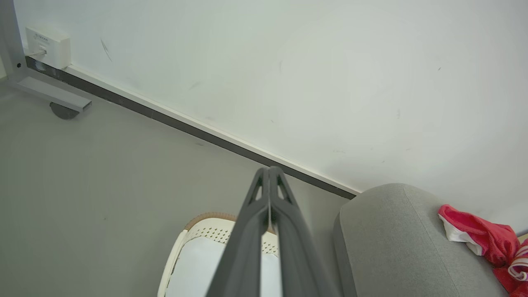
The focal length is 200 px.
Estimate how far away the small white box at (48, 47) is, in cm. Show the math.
Physical size ≈ 10.2 cm
Edges: (47, 27), (49, 65)
Apparent size = √((49 − 47)² + (65 − 27)²) = 38 px
Depth = focal length × physical size / apparent size = 200 × 10.2 / 38 = 53.7 cm
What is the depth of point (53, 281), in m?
0.343
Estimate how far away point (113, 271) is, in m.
0.398
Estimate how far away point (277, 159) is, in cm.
81.5
